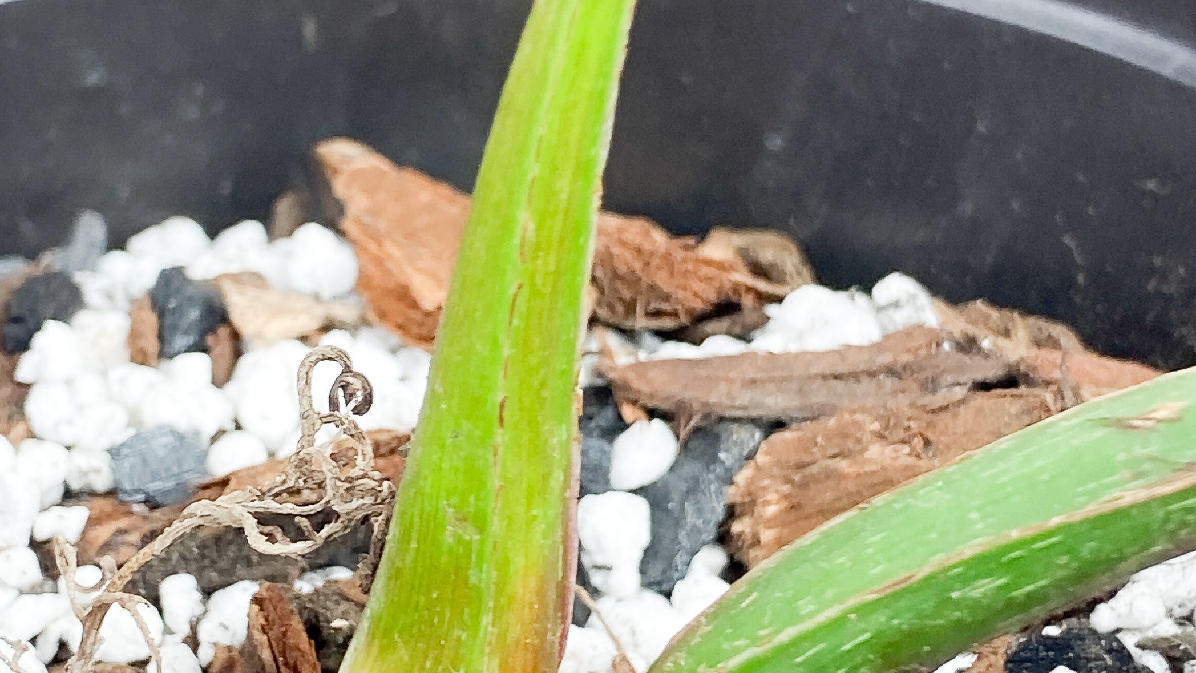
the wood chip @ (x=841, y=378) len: 5.3 centimeters
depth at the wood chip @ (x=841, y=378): 27.8 centimeters
